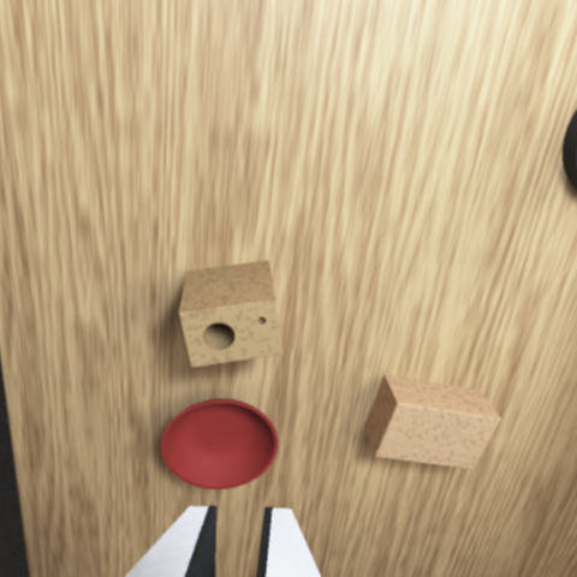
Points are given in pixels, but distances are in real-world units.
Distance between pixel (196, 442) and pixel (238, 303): 18 cm
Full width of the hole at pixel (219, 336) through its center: 2 cm
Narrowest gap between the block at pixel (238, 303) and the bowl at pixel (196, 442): 6 cm
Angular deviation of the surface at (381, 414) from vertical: 0°
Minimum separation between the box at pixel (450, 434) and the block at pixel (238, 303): 11 cm
